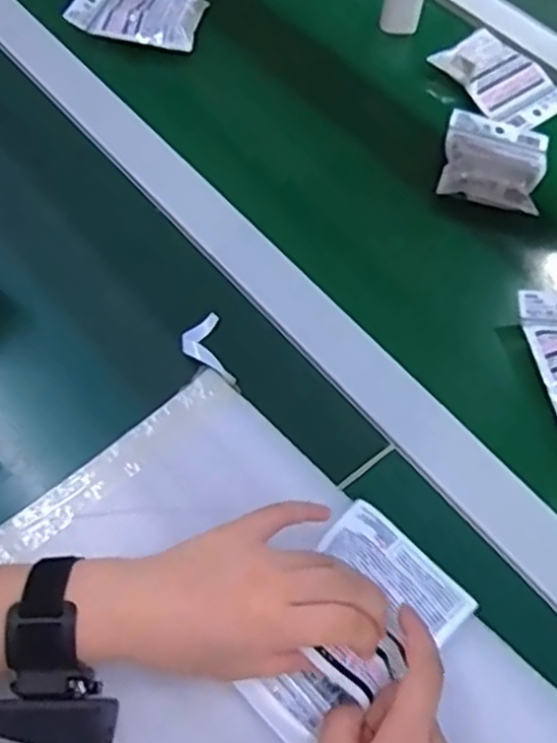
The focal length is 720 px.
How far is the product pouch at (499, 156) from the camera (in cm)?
69.1
